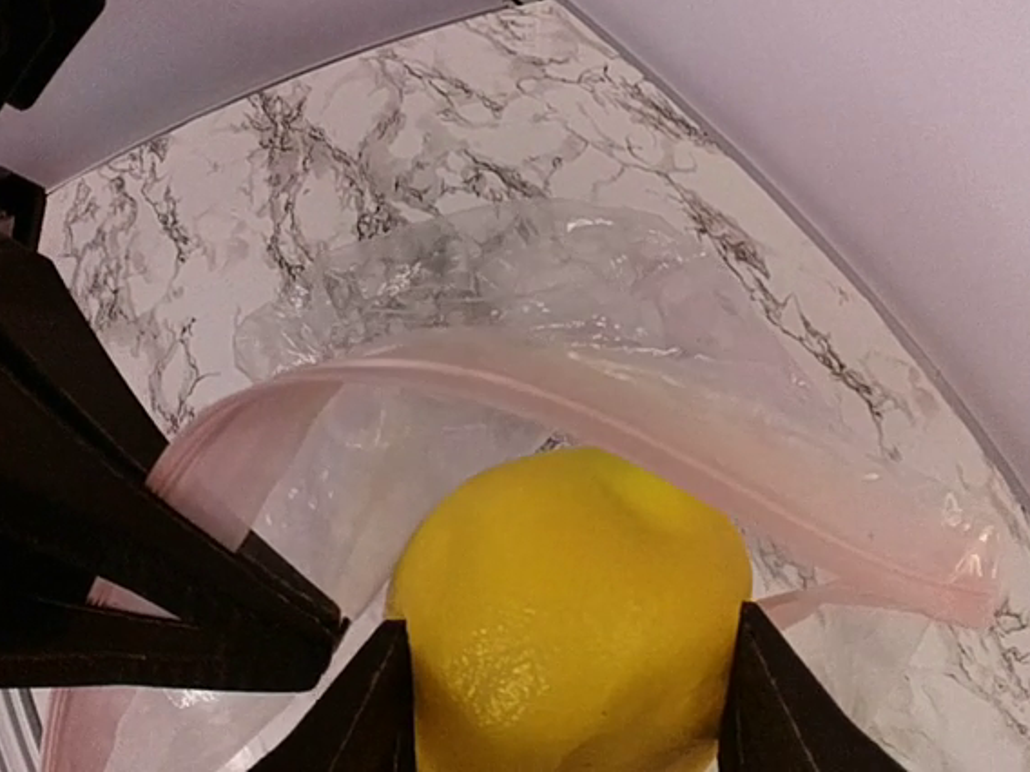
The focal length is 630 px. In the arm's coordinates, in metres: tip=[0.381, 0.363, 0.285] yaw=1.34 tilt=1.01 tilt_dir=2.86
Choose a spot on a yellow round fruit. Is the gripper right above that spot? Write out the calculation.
Yellow round fruit: at (564, 609)
Going straight down, the gripper lands at: (556, 649)
Gap right in the image ~ 0.000 m
Gap up in the image ~ 0.004 m
Image right, in the arm's axes = (cos(yaw), sin(yaw)) = (cos(1.34), sin(1.34)) = (0.229, 0.973)
Image up, in the arm's axes = (-sin(yaw), cos(yaw)) = (-0.973, 0.229)
Move = gap right * image right + gap up * image up = 0.000 * (0.229, 0.973) + 0.004 * (-0.973, 0.229) = (-0.004, 0.001) m
Goal = tip + move = (0.381, 0.363) + (-0.004, 0.001) = (0.377, 0.364) m
Distance to move = sqrt((-0.004)**2 + 0.001**2) = 0.004 m
Lined up (within 0.02 m)? 0.004 < 0.02, so yes
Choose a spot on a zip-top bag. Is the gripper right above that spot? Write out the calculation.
Zip-top bag: at (510, 283)
Going straight down, the gripper lands at: (556, 649)
Gap right in the image ~ -0.009 m
Gap up in the image ~ 0.269 m
Image right, in the arm's axes = (cos(yaw), sin(yaw)) = (cos(1.34), sin(1.34)) = (0.229, 0.973)
Image up, in the arm's axes = (-sin(yaw), cos(yaw)) = (-0.973, 0.229)
Move = gap right * image right + gap up * image up = -0.009 * (0.229, 0.973) + 0.269 * (-0.973, 0.229) = (-0.264, 0.053) m
Goal = tip + move = (0.381, 0.363) + (-0.264, 0.053) = (0.117, 0.416) m
Distance to move = sqrt((-0.264)**2 + 0.053**2) = 0.269 m
Lined up (within 0.02 m)? 0.269 >= 0.02, so no
